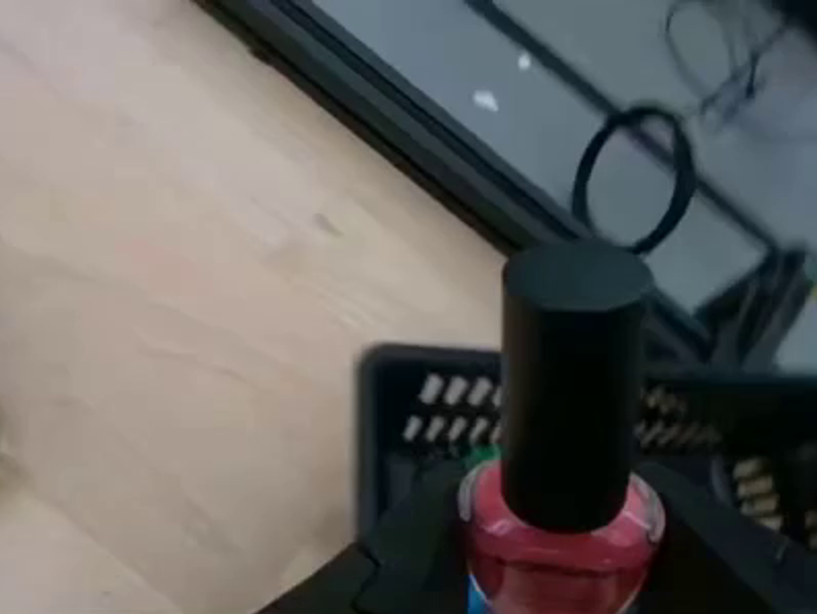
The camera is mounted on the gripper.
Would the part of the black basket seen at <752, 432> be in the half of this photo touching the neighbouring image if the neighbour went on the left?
no
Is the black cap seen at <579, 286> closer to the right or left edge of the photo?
right
